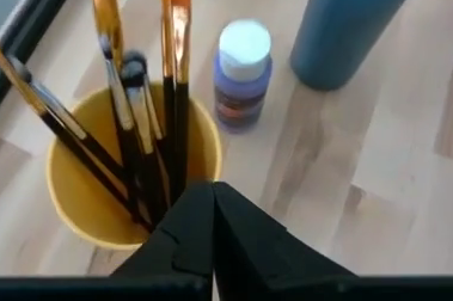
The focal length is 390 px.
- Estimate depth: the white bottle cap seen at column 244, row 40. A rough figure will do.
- The white bottle cap seen at column 244, row 40 sits about 20 cm away.
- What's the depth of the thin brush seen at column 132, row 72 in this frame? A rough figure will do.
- Estimated at 17 cm.
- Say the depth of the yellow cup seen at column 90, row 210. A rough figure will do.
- I'd estimate 19 cm.
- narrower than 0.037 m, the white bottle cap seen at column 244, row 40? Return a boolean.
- True
